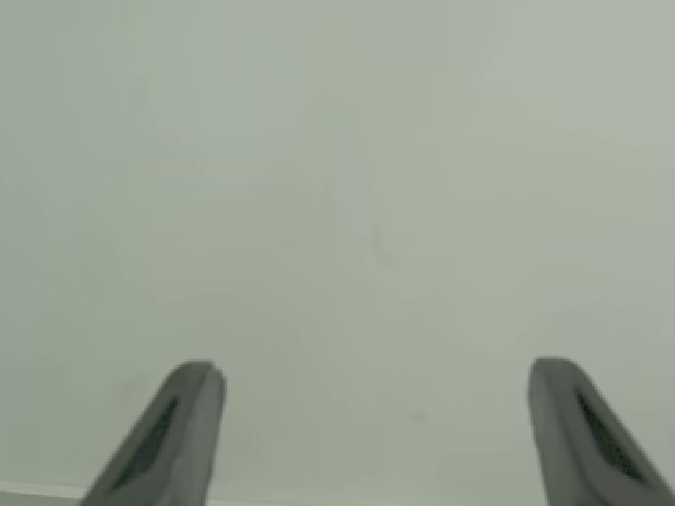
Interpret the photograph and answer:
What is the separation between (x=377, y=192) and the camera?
653 millimetres

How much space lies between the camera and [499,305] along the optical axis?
698mm

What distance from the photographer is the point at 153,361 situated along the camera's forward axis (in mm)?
699

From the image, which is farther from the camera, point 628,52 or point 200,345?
point 200,345

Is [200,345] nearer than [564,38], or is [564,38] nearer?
[564,38]

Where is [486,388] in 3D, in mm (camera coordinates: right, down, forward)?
(146, 132, 731)

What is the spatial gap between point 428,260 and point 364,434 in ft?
0.63

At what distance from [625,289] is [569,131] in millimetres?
163

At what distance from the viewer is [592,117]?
640mm

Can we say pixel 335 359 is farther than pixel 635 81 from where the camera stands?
Yes

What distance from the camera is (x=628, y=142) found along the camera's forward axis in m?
0.65

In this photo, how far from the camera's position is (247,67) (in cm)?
61.3

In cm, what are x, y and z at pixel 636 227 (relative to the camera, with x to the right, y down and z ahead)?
(26.8, -2.3, 67.8)

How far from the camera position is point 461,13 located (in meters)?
0.61

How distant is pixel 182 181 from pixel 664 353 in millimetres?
481

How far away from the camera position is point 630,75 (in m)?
0.63

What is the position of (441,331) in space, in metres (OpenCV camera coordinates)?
(0.098, 0.074, 0.705)

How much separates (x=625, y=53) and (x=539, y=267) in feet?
0.63

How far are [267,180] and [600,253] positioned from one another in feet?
1.00

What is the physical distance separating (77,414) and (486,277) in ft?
1.32

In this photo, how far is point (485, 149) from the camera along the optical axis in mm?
645
